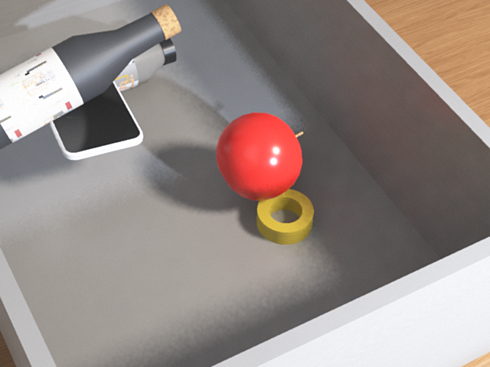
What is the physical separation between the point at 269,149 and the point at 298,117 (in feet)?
0.538

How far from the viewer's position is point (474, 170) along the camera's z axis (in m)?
0.772

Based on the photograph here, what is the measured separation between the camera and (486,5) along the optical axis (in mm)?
1129

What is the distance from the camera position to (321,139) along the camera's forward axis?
3.195 ft

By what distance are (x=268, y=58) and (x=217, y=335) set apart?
0.365 meters

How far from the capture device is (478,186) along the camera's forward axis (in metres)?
0.775

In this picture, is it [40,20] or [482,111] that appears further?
[40,20]

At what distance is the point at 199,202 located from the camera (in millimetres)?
915

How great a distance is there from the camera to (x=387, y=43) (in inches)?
32.43

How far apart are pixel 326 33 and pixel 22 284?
1.228 ft

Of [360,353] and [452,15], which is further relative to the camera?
[452,15]

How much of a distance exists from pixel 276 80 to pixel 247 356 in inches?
18.70

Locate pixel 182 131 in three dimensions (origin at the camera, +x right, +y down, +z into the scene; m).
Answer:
(-0.065, -0.055, 0.978)

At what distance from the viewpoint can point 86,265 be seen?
863 mm

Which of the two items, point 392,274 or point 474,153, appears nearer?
point 474,153

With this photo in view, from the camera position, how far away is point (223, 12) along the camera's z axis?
3.625 feet

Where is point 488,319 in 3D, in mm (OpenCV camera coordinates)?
(197, 111, 760)
